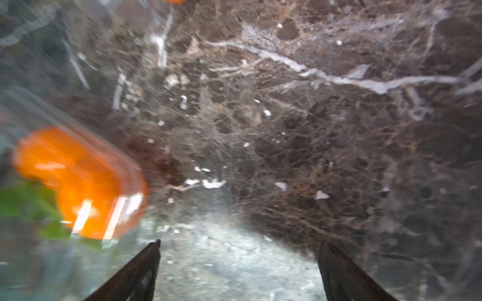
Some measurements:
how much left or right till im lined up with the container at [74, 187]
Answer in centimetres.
left by 12.6 cm
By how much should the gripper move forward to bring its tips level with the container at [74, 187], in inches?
1.6 in
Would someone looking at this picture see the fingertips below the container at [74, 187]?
yes
